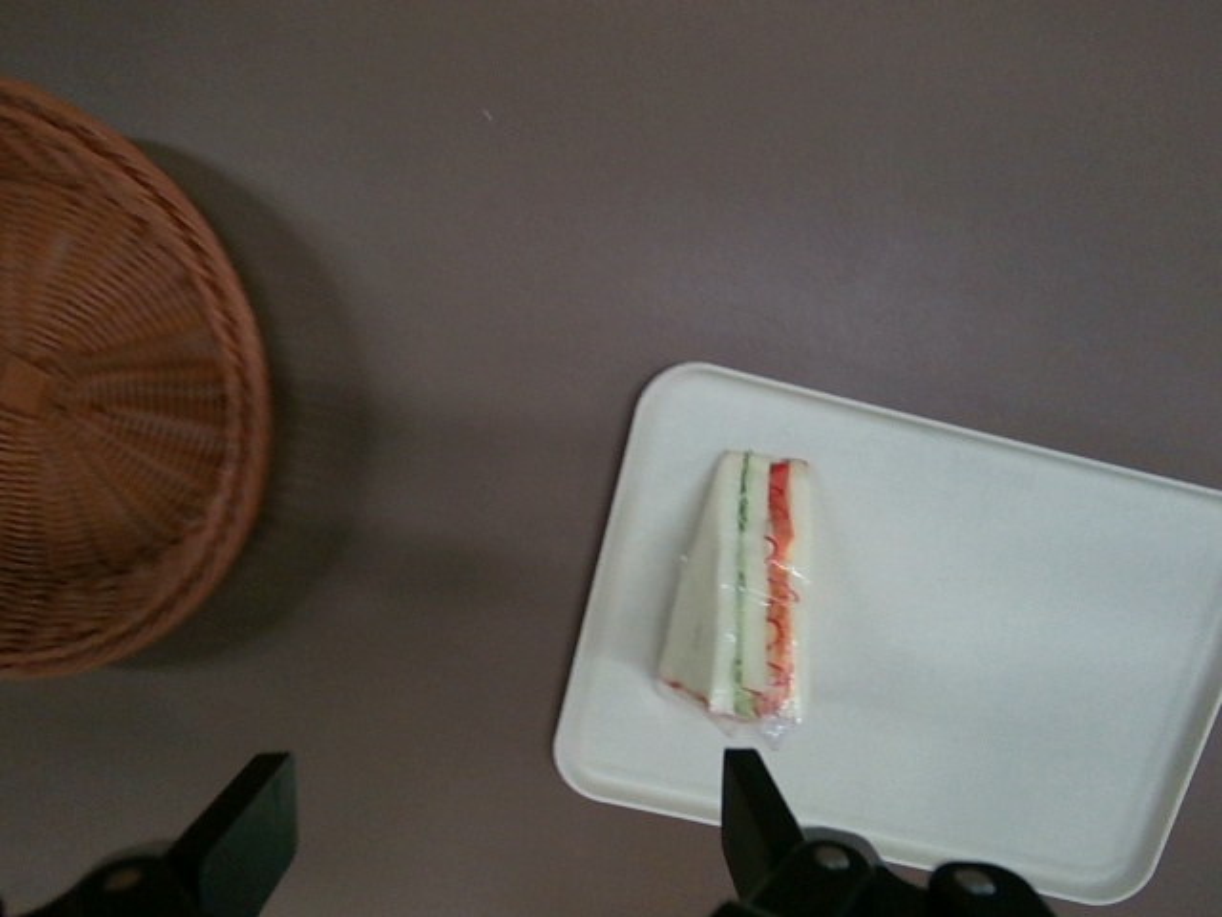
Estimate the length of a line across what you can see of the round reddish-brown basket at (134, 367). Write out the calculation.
Physical size ~ 24.5 cm
Edges: (135, 149), (135, 650)
Apparent size = 650 - 149 = 501 px
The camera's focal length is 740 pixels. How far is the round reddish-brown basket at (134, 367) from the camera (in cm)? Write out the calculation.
Distance from the camera = focal length * physical size / apparent size = 740 * 24.5 / 501 = 36.2 cm
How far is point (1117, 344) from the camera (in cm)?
40.5
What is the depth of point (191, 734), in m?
0.440
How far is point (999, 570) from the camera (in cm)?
42.3
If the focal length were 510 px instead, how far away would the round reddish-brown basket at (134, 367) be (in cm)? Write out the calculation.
Distance from the camera = focal length * physical size / apparent size = 510 * 24.5 / 501 = 24.9 cm
